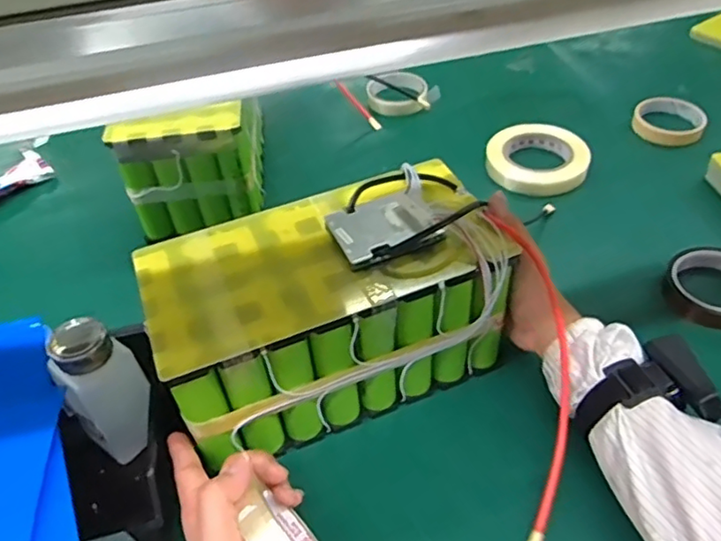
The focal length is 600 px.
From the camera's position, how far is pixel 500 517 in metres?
0.454

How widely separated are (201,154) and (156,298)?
24.1 cm

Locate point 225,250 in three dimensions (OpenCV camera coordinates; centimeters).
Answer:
(-10.6, -1.6, 47.6)

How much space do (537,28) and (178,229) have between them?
21.33 inches

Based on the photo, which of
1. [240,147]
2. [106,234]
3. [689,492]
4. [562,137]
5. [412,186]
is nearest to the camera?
[689,492]

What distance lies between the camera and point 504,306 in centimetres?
49.9

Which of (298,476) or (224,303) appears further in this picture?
(298,476)

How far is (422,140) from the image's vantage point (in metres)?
0.860

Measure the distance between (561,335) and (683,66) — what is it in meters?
0.573

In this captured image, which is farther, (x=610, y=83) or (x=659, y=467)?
(x=610, y=83)

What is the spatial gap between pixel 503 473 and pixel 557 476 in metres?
0.043

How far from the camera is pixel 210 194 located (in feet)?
2.182

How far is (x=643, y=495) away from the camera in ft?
1.313

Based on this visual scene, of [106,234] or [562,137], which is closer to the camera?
[562,137]

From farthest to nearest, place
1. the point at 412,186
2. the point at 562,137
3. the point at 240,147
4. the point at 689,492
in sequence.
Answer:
the point at 562,137 > the point at 240,147 > the point at 412,186 > the point at 689,492

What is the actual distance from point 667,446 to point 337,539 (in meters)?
0.242

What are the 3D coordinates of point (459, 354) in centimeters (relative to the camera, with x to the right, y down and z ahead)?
(8.7, 7.3, 52.9)

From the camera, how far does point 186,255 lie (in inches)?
18.66

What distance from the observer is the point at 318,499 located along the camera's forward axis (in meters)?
0.476

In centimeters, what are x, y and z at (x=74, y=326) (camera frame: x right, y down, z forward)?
(-21.6, 4.2, 45.6)

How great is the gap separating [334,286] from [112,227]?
54.1cm

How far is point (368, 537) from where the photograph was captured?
45.0cm

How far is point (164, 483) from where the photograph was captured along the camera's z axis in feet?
1.407
